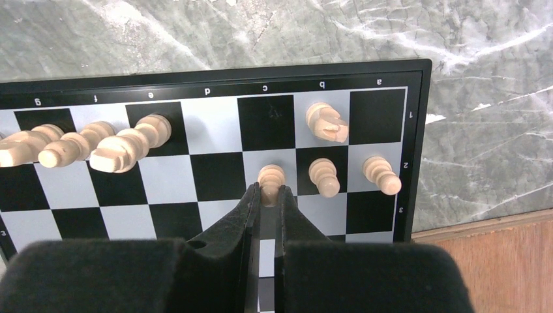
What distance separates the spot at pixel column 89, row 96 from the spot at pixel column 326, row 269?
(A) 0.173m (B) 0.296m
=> A
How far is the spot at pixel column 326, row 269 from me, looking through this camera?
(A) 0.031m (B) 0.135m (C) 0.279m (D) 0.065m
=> A
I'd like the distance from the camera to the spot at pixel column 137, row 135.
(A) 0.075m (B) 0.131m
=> B
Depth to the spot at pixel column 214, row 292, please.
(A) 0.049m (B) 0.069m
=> A
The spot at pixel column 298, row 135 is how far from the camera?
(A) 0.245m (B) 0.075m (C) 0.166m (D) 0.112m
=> C
